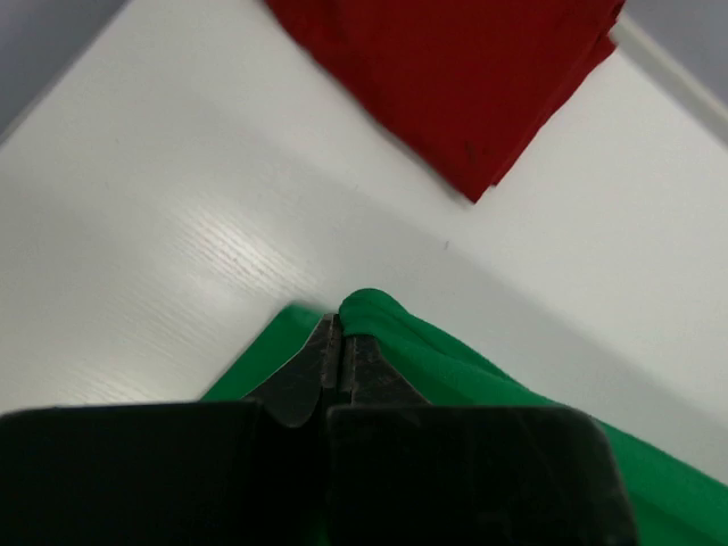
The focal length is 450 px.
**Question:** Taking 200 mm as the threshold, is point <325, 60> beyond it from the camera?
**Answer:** Yes.

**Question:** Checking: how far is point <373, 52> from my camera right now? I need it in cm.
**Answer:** I'd say 33.5 cm.

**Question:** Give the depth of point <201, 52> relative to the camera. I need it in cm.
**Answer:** Around 32.2 cm.

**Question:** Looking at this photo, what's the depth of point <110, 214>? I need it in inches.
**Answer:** That's 11.7 in.

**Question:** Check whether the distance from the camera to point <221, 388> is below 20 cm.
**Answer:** No.

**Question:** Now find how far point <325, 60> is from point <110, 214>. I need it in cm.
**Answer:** Roughly 19.0 cm.

